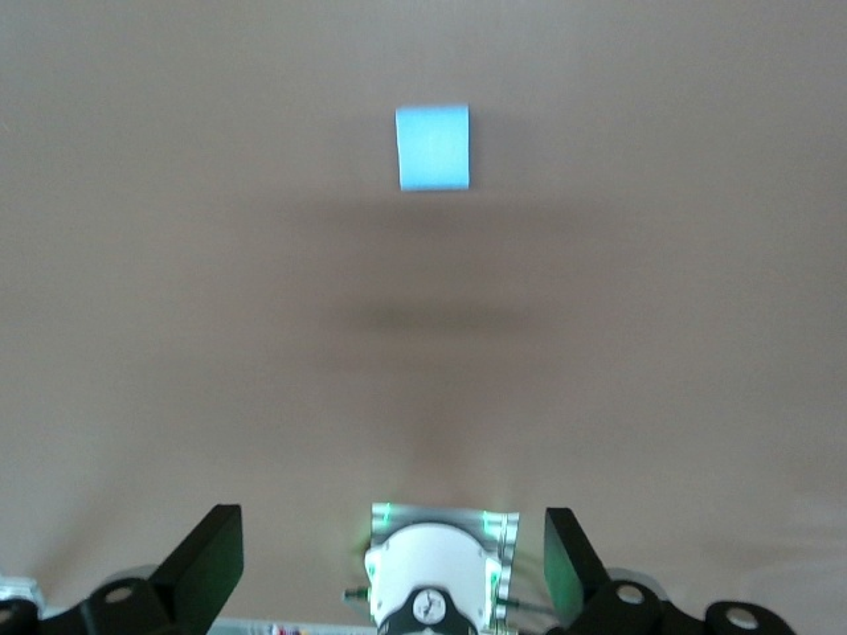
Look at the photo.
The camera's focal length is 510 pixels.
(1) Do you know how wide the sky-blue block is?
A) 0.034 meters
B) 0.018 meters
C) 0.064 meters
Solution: C
